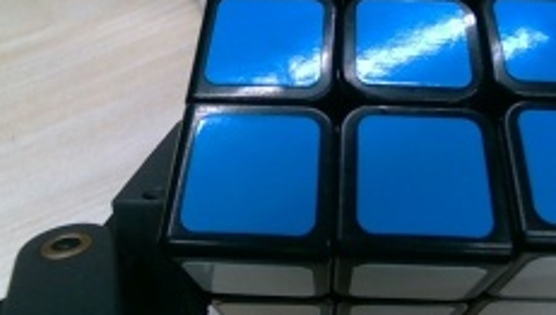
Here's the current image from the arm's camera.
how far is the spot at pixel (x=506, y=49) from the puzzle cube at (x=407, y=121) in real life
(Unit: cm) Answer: 1.7cm.
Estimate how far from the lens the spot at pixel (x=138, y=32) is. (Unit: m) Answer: 0.182m.
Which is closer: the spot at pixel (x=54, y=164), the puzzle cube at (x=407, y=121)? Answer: The puzzle cube at (x=407, y=121).
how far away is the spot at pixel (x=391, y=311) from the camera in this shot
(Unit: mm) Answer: 72mm.
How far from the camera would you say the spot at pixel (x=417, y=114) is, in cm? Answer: 5.9cm.
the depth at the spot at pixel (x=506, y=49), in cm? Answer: 6.2cm.
